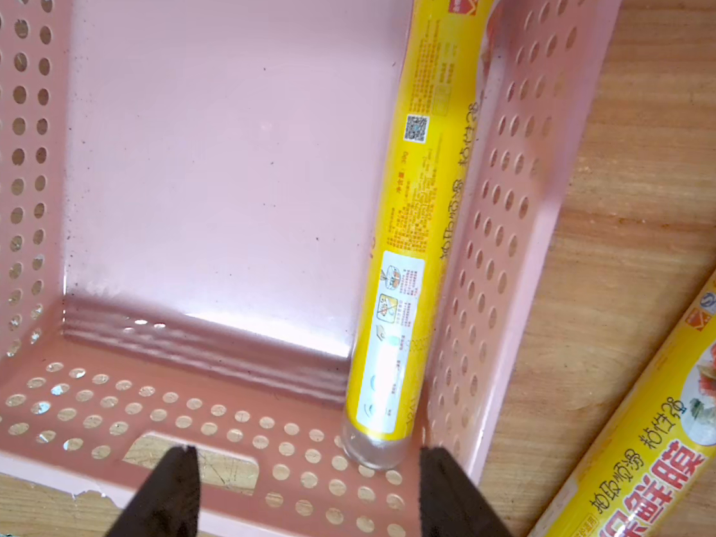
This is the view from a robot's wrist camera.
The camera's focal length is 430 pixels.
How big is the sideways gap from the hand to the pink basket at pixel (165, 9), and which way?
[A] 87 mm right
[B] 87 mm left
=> B
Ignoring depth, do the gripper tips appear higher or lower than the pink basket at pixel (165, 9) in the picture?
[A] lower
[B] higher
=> A
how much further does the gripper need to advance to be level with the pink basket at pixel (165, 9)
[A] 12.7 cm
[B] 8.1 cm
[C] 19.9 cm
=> C
